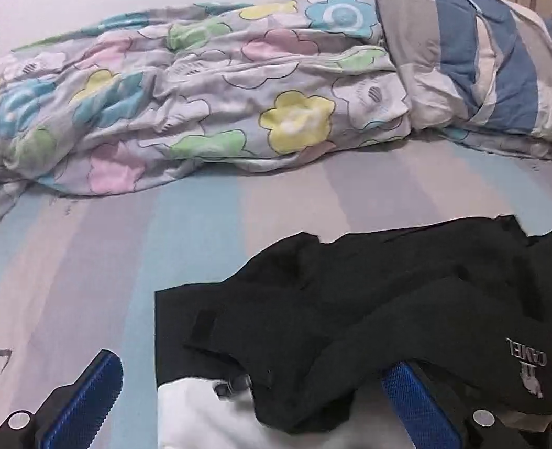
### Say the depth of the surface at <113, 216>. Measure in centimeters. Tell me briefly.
From the lens, the surface at <113, 216> is about 50.8 cm away.

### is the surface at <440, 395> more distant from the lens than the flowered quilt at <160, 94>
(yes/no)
no

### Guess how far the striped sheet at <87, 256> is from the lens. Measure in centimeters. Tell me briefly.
From the lens, the striped sheet at <87, 256> is about 43.1 cm away.

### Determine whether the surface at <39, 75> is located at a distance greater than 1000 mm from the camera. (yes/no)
no

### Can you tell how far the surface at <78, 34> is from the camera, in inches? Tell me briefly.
Measured from the camera, the surface at <78, 34> is 21.5 in away.

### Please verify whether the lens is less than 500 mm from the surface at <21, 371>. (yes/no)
yes

